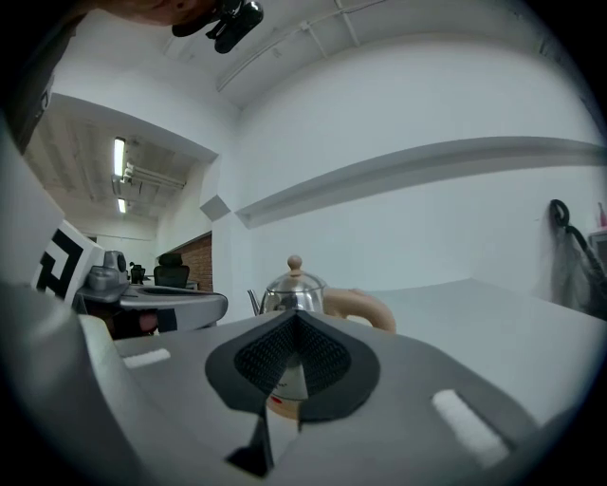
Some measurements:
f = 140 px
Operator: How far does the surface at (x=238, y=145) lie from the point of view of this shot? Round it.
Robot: 135 cm.
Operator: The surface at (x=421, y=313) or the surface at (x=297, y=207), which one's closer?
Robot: The surface at (x=421, y=313).
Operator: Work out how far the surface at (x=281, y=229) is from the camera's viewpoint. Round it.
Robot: 113 cm.
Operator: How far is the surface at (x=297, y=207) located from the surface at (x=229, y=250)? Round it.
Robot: 68 cm.
